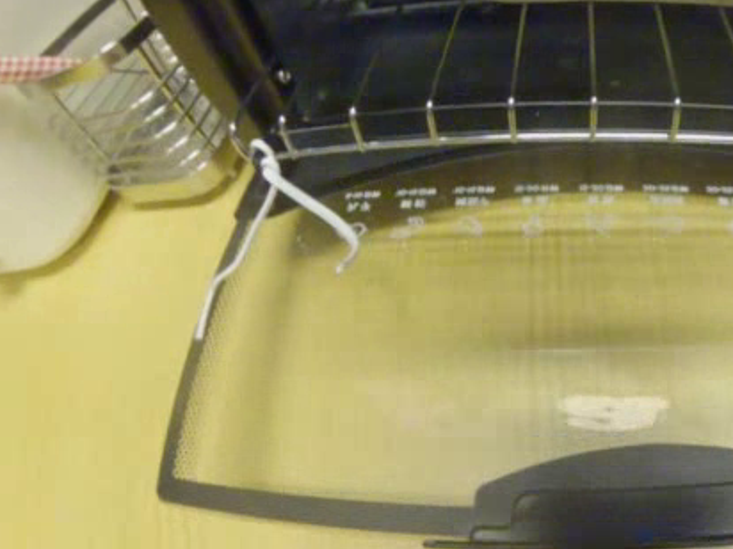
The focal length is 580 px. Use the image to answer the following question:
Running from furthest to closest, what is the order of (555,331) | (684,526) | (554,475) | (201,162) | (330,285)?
(201,162), (330,285), (555,331), (554,475), (684,526)

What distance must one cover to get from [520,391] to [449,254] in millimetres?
66

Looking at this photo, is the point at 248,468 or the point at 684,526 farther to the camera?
the point at 248,468

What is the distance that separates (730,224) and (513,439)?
0.122 meters

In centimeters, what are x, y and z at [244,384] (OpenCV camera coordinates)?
(-5.0, 4.6, 21.8)

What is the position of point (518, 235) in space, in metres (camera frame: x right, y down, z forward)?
(0.056, -0.017, 0.207)

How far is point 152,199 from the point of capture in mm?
285

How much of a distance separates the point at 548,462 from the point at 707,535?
5.5 centimetres

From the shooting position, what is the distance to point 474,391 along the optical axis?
0.597ft

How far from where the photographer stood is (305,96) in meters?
0.221

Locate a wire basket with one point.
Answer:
[141, 114]

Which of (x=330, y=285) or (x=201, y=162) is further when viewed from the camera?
(x=201, y=162)

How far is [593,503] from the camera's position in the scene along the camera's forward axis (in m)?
0.144

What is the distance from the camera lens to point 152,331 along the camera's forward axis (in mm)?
253

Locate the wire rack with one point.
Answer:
(598, 86)

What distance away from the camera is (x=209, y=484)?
0.663ft

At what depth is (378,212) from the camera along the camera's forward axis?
236mm

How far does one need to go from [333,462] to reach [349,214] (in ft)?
0.372

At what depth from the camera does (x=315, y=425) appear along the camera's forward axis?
0.648 feet
